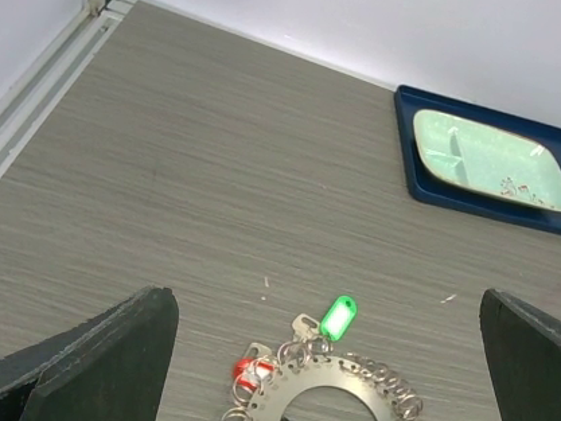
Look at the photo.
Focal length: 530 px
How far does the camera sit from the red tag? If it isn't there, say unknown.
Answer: ~411mm
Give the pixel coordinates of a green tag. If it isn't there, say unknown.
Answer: x=338, y=315
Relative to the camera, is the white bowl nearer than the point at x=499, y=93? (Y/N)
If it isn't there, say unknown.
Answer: unknown
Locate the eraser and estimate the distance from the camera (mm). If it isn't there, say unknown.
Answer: unknown
